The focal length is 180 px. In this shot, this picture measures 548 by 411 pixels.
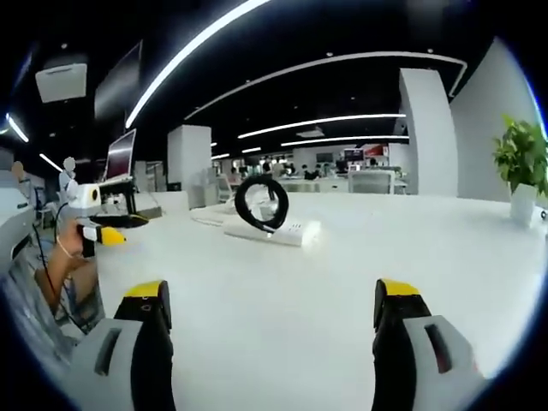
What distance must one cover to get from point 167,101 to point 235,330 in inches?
174.39

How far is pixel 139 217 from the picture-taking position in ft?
1.106

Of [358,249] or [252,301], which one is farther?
[358,249]

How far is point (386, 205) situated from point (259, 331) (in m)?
0.687

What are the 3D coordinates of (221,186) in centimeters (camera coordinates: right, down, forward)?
(-104.9, -38.1, 358.7)

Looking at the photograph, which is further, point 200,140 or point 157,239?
point 200,140

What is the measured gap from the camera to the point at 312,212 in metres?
0.595

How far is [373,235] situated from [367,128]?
5.381 meters

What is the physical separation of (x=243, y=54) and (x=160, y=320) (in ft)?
10.237

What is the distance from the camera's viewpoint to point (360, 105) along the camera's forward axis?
346.7cm

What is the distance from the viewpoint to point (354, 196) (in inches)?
35.47

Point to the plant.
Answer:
(521, 163)

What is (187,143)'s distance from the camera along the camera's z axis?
4202 millimetres

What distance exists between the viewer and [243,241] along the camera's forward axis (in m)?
0.379

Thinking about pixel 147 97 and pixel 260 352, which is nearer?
pixel 260 352

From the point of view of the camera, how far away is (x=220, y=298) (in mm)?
179

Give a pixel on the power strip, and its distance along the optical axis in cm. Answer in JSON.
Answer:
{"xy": [287, 235], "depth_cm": 32.4}

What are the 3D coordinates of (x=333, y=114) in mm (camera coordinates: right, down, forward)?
(1598, -2378, 4131)

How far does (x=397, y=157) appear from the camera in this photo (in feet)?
13.849

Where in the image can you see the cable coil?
(262,204)
